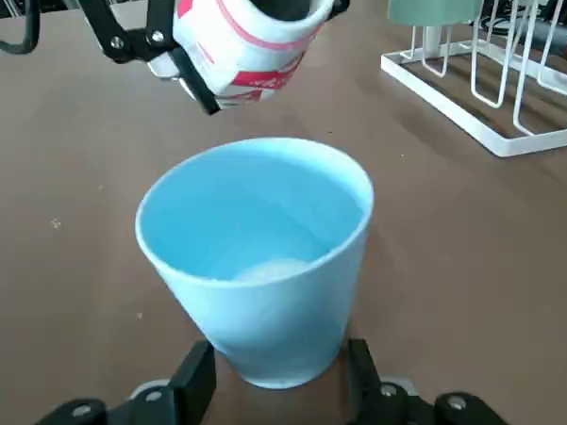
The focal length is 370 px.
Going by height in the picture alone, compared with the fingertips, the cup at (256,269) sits higher.
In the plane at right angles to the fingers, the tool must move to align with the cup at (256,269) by 0.014 m left and 0.030 m up.
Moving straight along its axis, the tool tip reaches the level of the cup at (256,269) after 0.025 m.
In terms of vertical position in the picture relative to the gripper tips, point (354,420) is further down.
